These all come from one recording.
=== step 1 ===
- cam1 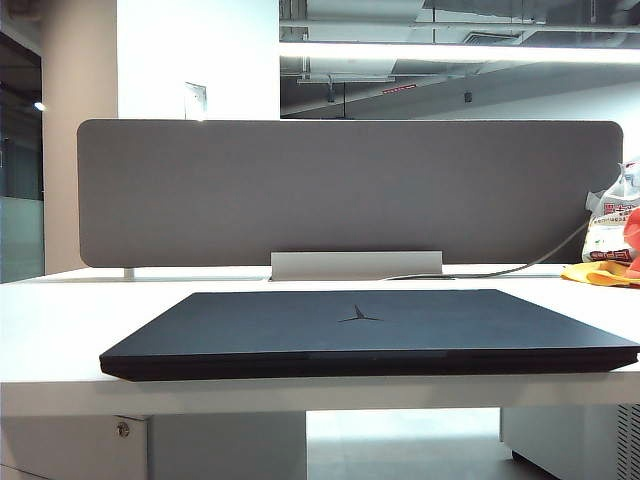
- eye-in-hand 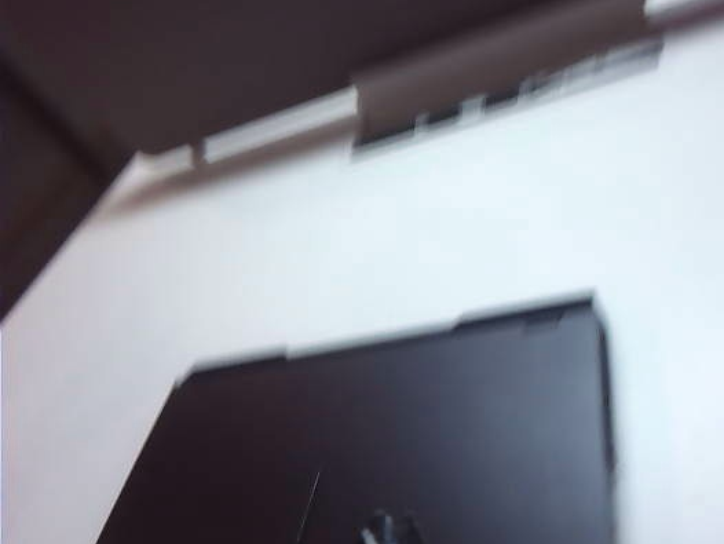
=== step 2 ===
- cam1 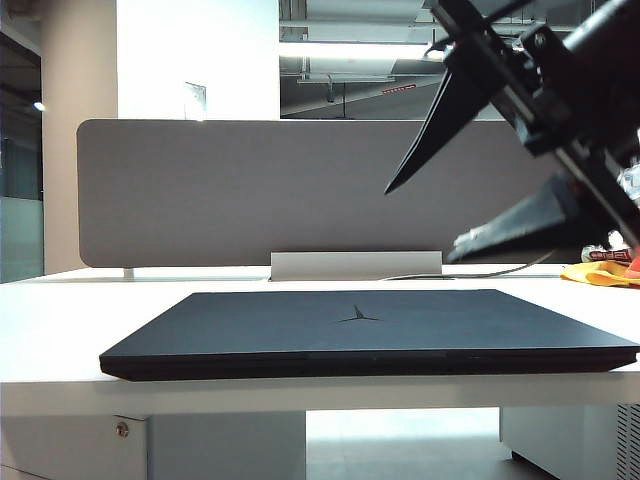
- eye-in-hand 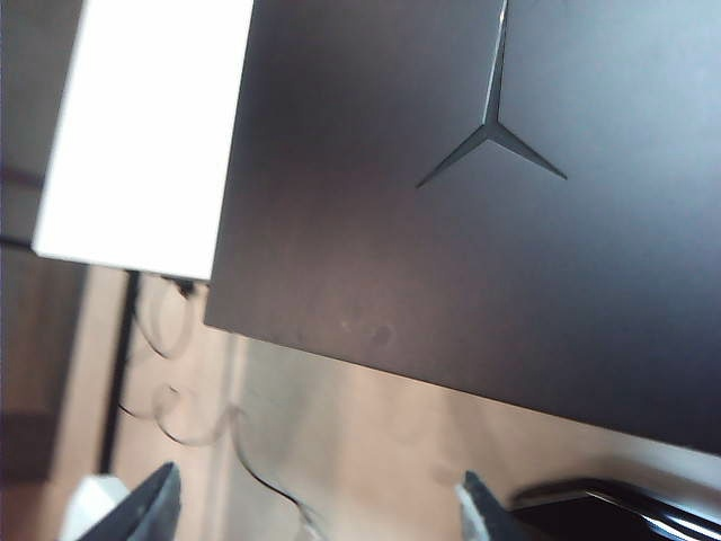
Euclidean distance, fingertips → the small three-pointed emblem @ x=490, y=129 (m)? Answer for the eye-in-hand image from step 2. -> approximately 0.142 m
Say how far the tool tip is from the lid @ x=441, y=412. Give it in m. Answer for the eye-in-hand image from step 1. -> approximately 0.303 m
